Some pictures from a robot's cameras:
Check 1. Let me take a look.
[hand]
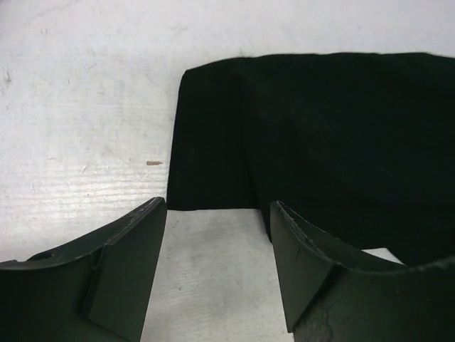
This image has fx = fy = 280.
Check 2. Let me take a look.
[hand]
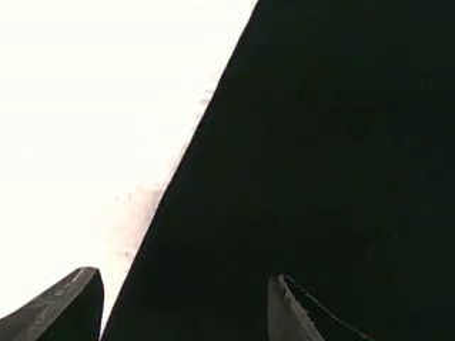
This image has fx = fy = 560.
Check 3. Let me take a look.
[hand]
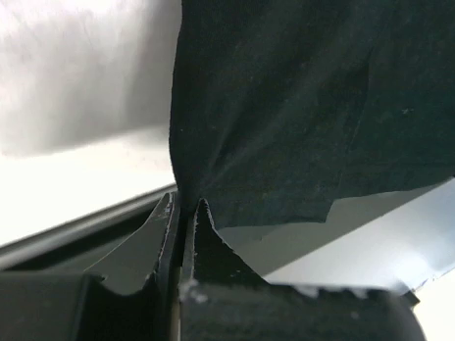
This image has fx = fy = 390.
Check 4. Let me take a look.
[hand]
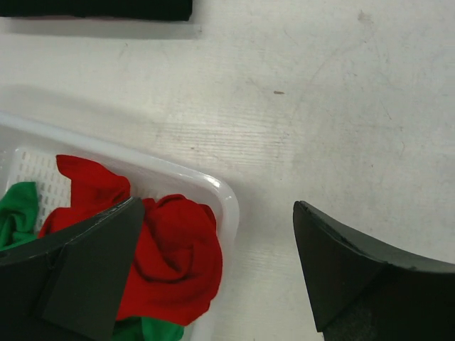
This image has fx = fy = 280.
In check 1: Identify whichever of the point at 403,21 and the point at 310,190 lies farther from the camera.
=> The point at 403,21
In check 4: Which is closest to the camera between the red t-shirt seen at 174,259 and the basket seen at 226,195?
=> The red t-shirt
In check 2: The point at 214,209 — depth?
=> 18.0 centimeters
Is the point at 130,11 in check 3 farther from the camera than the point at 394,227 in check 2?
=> No
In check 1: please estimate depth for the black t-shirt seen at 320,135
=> 25.7 centimeters
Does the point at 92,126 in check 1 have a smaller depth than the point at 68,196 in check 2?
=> No
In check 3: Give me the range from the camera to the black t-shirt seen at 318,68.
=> 18.5 centimeters
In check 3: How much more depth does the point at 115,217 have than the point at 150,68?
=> 4.8 centimeters
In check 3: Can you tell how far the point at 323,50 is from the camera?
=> 17.9 centimeters
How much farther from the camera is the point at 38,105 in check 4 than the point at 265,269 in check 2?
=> 18.9 centimeters
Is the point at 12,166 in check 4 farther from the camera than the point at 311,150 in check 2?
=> Yes
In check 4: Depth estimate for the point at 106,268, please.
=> 10.6 centimeters
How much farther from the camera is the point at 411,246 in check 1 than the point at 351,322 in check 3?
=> 24.5 centimeters
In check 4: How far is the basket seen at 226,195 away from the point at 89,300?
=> 15.8 centimeters
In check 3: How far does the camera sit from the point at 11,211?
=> 16.0 centimeters
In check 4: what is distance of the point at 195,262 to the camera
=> 20.7 centimeters
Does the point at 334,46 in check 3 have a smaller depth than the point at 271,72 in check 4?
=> Yes
